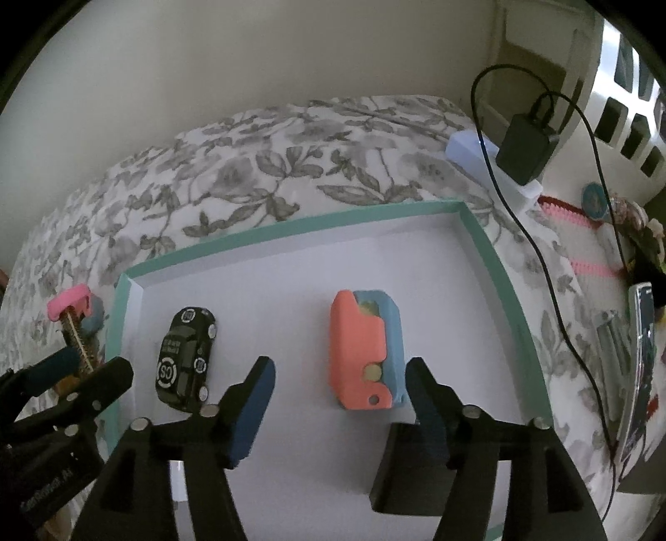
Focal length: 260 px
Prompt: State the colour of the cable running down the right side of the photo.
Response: The cable is black.

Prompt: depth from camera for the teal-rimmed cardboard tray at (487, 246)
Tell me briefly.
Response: That's 6.3 in.

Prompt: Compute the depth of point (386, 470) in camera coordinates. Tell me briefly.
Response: Estimated at 4.1 in.

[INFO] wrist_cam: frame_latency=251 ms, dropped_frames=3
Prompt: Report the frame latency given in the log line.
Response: The frame latency is 251 ms.

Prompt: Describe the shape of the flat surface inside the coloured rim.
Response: It is roughly rectangular, with straight sides.

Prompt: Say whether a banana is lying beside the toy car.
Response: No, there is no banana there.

